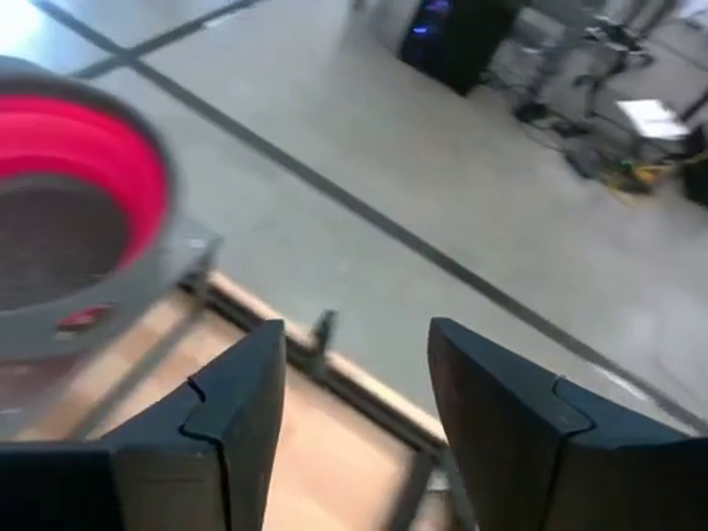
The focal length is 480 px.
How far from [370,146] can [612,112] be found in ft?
5.07

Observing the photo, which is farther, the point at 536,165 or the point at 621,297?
the point at 536,165

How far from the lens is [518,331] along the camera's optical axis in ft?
5.86

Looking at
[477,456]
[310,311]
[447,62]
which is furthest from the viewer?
[447,62]

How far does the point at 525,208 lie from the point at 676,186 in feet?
3.72

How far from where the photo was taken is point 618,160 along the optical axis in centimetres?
261.8

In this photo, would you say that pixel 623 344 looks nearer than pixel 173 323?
No

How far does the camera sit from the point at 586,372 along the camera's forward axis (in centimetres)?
177.3

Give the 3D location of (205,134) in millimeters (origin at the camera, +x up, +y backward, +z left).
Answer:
(514, -1857, 584)

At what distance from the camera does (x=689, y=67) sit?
12.034 ft

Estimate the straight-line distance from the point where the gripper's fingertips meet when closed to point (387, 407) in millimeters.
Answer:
405

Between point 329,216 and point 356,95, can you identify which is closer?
point 329,216

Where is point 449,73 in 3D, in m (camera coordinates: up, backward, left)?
(1.011, -2.553, -0.495)

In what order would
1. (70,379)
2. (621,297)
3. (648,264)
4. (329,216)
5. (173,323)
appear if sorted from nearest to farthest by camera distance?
(70,379) < (173,323) < (329,216) < (621,297) < (648,264)

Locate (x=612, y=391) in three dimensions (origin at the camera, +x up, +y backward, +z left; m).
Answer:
(-0.447, -1.762, -0.915)

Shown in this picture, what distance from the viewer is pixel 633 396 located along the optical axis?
177.9 centimetres

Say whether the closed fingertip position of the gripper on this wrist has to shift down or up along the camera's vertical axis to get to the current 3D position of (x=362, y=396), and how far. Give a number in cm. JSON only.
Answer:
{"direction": "down", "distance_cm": 11.5}

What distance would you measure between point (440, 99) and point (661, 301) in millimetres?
1391

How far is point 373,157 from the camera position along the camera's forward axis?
82.48 inches

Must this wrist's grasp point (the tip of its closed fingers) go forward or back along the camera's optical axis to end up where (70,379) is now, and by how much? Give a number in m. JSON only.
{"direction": "forward", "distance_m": 0.189}

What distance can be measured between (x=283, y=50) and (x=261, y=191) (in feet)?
3.20

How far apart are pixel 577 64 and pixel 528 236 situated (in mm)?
1602

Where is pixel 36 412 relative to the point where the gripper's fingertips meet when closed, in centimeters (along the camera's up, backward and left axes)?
(-7.2, -17.2, 19.8)

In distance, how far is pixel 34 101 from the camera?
329 millimetres

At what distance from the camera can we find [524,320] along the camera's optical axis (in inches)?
71.78

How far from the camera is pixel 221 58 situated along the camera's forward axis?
7.124 ft

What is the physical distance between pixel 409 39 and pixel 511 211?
1.10 meters
